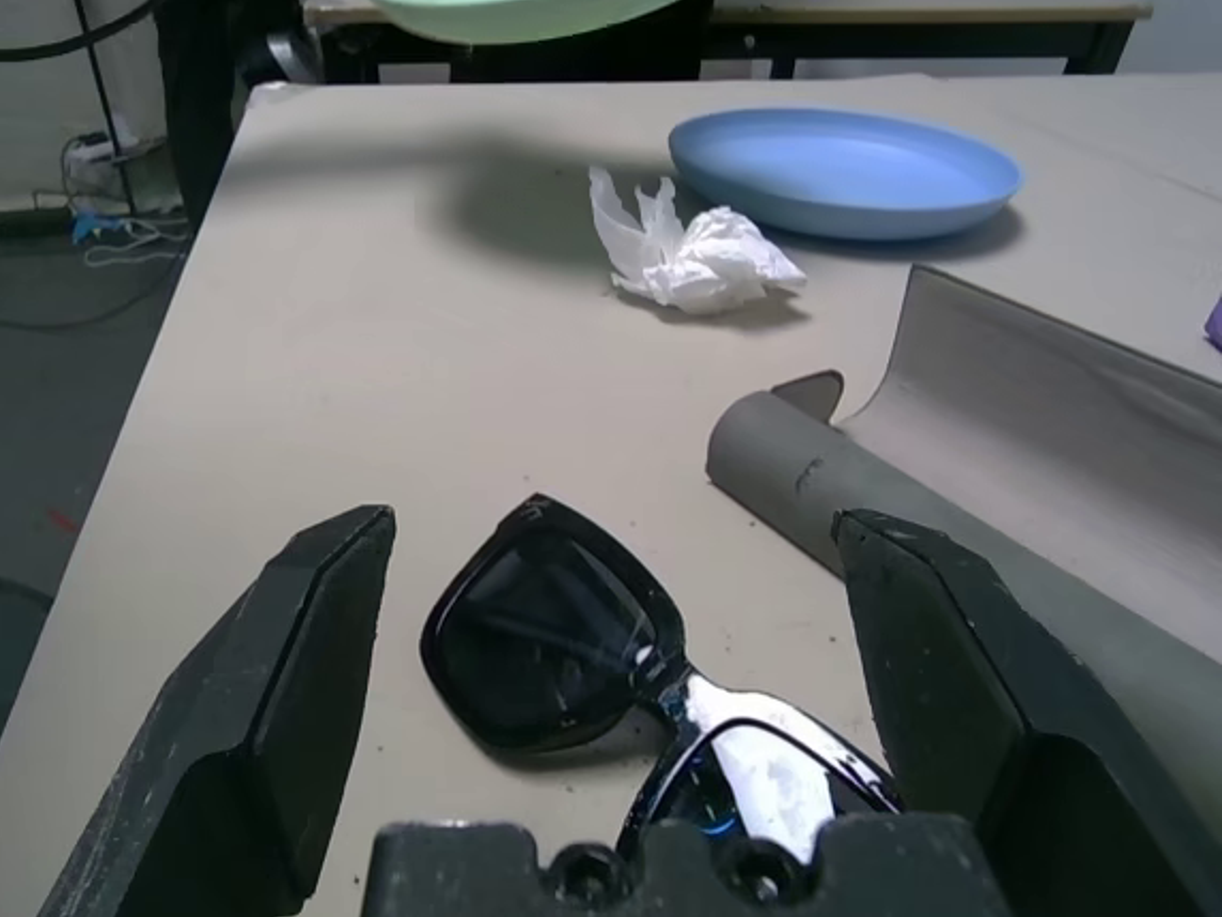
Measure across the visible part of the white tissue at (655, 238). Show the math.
Actual size ≈ 7.9 cm
Edges: (593, 207), (765, 293)
Apparent size = √((765 − 593)² + (293 − 207)²) = 192 px
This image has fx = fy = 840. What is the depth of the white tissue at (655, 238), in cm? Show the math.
Distance from the camera = focal length × actual size ÷ apparent size = 840 × 7.9 ÷ 192 = 34.6 cm
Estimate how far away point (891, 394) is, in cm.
28.1
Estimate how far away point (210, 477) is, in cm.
24.5
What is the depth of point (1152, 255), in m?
0.42
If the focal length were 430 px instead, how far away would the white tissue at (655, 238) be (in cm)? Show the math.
Distance from the camera = focal length × actual size ÷ apparent size = 430 × 7.9 ÷ 192 = 17.7 cm
